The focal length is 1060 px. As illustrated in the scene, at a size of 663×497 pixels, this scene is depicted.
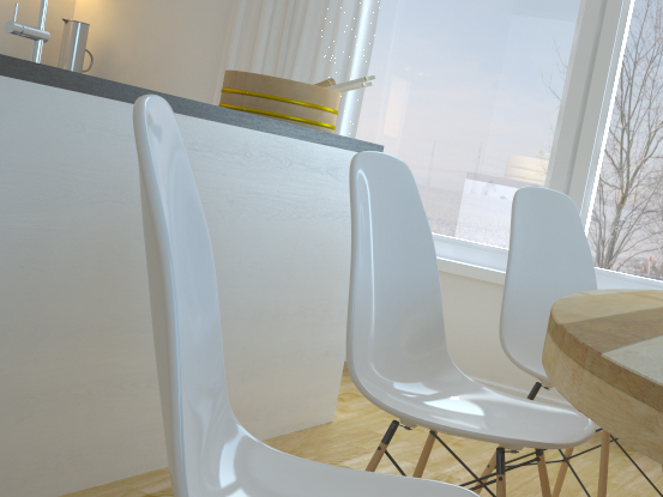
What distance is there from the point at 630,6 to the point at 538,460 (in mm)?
2785

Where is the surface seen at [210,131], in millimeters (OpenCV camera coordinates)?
(-301, -294, 2701)

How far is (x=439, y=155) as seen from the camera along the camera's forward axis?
15.3ft

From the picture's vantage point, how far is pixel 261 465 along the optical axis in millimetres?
1352

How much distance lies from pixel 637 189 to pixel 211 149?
2.16 metres

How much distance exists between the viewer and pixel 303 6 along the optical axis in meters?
4.78

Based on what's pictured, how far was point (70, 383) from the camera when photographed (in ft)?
7.99

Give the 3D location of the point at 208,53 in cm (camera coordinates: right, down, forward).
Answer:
(-58, -93, 515)

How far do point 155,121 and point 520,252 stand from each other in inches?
63.7

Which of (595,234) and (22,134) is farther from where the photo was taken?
(595,234)

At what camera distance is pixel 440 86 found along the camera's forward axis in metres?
4.66

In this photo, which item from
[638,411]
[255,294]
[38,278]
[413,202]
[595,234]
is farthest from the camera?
[595,234]

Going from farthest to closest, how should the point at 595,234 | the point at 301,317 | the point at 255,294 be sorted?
the point at 595,234
the point at 301,317
the point at 255,294

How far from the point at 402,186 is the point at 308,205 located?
1.11 meters

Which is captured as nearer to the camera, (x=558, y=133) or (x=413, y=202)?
(x=413, y=202)

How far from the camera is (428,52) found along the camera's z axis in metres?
4.69

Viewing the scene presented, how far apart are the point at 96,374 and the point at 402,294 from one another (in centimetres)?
83

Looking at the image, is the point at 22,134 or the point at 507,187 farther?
the point at 507,187

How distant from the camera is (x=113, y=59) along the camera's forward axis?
5418 mm

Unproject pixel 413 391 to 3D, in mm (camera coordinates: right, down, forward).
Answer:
(156, 273, 2021)

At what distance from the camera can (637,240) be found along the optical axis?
4227 mm

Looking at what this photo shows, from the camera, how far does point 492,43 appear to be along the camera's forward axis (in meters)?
4.55

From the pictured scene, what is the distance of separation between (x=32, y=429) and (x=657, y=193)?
2750mm
